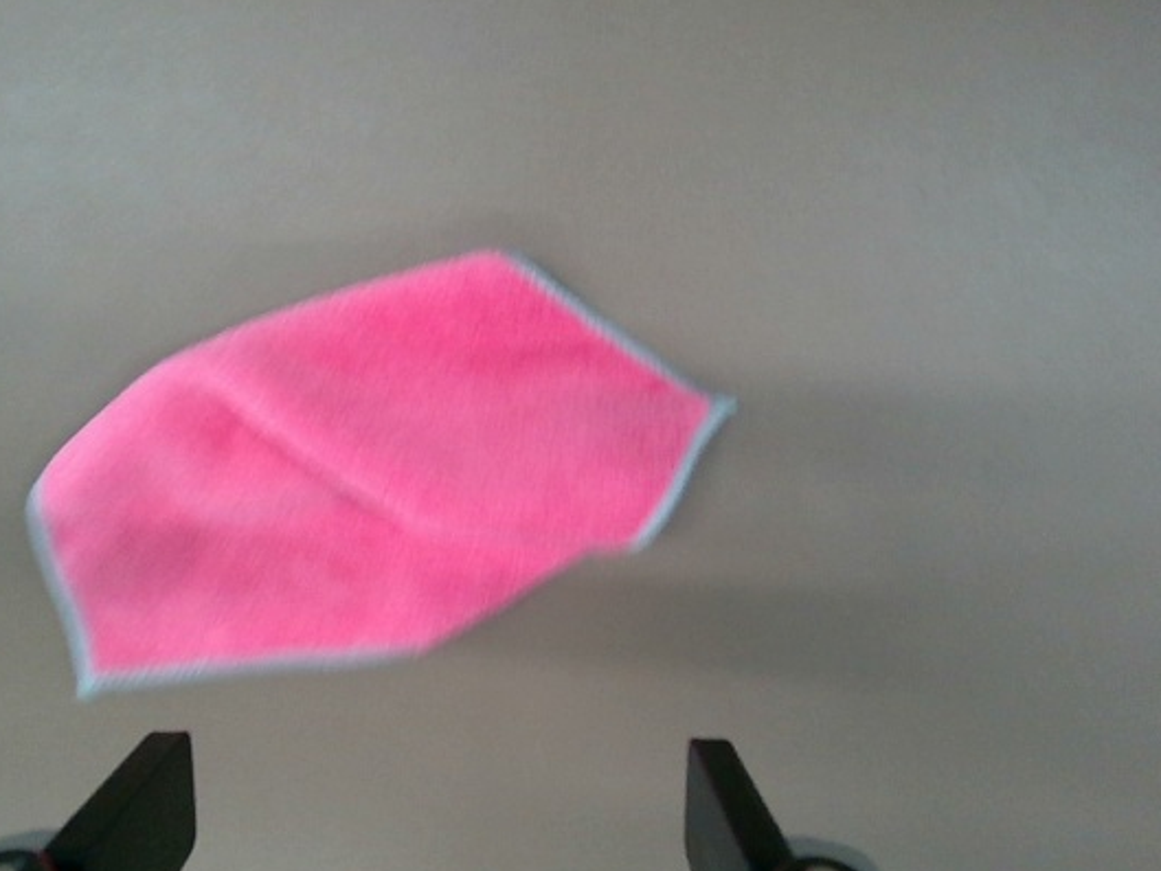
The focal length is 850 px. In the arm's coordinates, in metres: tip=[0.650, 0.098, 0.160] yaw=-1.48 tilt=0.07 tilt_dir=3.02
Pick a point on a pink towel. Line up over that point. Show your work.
Pink towel: pixel (358, 468)
Spot straight below the gripper: (476, 532)
Gap right in the image ≈ -0.042 m
Gap up in the image ≈ 0.026 m
Image right, in the arm's axes = (cos(yaw), sin(yaw)) = (cos(-1.48), sin(-1.48)) = (0.091, -0.996)
Image up, in the arm's axes = (-sin(yaw), cos(yaw)) = (0.996, 0.091)
Move = gap right × image right + gap up × image up = -0.042 × (0.091, -0.996) + 0.026 × (0.996, 0.091) = (0.022, 0.044) m
Goal = tip + move = (0.650, 0.098) + (0.022, 0.044) = (0.672, 0.142) m
Length of the move = √(0.022² + 0.044²) = 0.049 m
Already lined up (within 0.02 m)? 0.049 ≥ 0.02, so no
